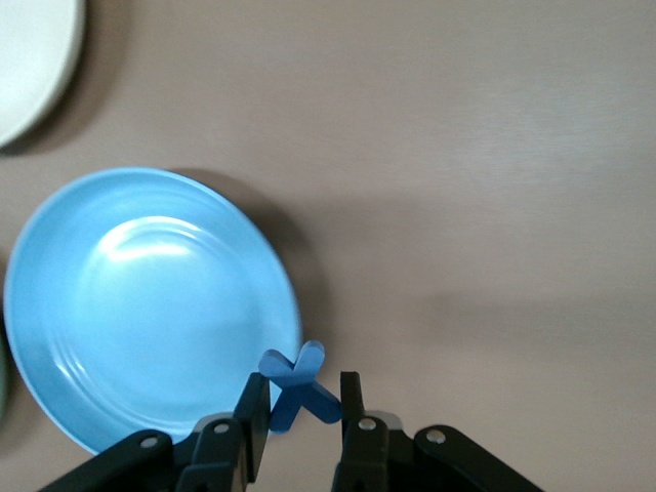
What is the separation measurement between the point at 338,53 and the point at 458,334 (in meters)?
0.18

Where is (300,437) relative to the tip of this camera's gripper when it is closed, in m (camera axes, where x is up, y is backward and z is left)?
(-0.067, -0.101, 0.009)

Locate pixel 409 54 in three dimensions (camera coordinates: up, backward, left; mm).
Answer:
(108, -220, -44)

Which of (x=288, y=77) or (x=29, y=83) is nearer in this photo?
(x=288, y=77)

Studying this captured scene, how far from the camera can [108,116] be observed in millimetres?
254

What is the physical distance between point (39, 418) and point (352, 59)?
0.34 m

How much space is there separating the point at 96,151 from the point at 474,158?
23.8cm

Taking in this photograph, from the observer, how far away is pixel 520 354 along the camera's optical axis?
234mm

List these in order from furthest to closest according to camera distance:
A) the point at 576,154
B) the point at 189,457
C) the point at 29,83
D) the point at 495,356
1. the point at 29,83
2. the point at 495,356
3. the point at 576,154
4. the point at 189,457

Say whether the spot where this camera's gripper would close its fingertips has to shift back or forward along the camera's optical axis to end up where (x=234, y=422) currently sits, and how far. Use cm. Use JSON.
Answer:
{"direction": "back", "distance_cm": 4.5}

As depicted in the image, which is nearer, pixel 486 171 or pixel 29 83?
pixel 486 171

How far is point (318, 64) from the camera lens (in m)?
0.23

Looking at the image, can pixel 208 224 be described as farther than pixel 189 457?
Yes

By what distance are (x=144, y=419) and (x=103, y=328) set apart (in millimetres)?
69

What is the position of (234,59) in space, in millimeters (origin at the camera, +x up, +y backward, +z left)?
(112, -236, 57)

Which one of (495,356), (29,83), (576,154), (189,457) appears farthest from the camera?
(29,83)

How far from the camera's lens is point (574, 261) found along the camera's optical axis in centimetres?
22.2

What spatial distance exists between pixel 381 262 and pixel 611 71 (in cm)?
15.8

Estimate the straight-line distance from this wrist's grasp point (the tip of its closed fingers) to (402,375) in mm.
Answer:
102

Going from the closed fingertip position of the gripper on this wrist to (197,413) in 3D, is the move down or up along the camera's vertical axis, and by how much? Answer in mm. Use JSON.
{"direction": "down", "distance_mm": 52}

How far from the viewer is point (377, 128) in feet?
0.75

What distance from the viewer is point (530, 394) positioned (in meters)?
0.24

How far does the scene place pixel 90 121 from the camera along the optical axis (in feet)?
0.84

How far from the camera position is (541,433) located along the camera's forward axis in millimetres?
238

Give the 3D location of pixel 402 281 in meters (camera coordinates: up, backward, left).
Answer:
(-0.020, -0.239, -0.043)

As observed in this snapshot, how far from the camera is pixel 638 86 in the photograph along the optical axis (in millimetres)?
204

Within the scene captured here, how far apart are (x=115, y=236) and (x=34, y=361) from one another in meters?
0.11
